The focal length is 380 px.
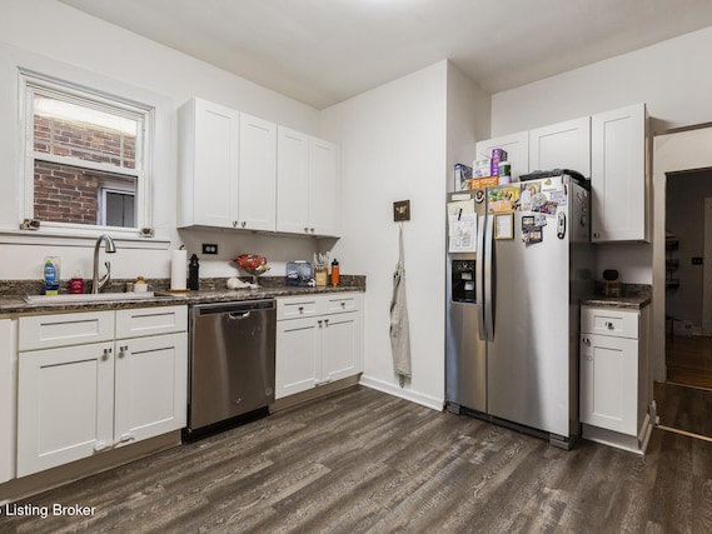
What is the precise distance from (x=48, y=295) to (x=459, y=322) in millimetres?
2705

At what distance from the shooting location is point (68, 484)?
1959mm

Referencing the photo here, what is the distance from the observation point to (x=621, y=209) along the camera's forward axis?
261 cm

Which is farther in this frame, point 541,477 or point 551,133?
point 551,133

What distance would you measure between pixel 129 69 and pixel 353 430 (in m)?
3.03

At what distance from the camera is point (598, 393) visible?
2.44 metres

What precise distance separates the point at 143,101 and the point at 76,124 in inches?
18.1

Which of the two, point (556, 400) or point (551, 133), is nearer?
point (556, 400)

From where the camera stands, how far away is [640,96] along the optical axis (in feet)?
9.44

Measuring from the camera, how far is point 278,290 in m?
2.93

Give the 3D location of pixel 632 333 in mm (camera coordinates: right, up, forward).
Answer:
(1696, -406, 2315)

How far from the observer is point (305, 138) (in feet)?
11.5

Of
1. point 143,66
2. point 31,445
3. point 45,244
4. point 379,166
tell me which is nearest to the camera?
point 31,445

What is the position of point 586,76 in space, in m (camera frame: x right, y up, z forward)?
(1.90, 1.57, 3.12)

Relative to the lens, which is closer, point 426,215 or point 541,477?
point 541,477

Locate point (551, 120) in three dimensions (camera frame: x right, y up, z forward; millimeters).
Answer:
(1706, 1281, 3297)

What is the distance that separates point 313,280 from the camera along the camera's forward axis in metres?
3.62

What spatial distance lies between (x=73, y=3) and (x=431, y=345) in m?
3.43

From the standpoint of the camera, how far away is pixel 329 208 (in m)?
3.72

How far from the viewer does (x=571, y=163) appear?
111 inches

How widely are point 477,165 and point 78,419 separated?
308 cm

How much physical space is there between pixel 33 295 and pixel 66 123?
1175 mm

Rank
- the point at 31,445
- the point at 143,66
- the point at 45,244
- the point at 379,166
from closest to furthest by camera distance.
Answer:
1. the point at 31,445
2. the point at 45,244
3. the point at 143,66
4. the point at 379,166
